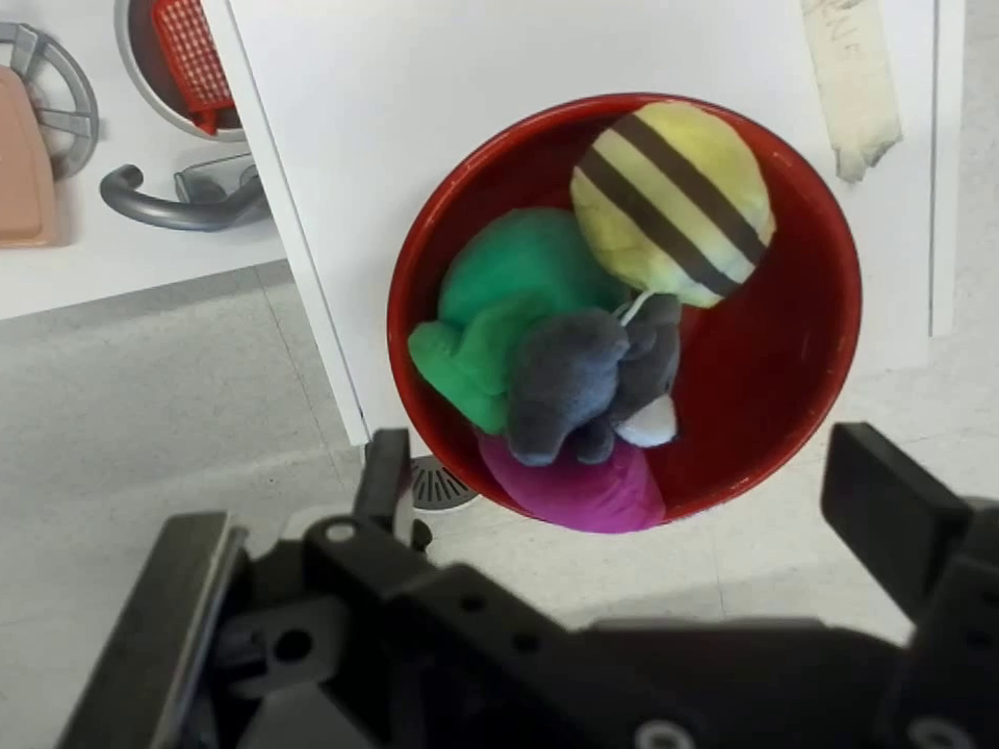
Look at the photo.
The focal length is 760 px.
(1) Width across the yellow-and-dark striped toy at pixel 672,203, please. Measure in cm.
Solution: 5 cm
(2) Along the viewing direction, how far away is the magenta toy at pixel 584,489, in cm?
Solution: 25 cm
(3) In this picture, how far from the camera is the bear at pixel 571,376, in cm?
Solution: 22 cm
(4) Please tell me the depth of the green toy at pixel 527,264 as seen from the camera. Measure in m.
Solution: 0.25 m
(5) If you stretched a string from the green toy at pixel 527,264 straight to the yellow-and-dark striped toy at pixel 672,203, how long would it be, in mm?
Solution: 61 mm
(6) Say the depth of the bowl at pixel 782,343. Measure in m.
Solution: 0.28 m
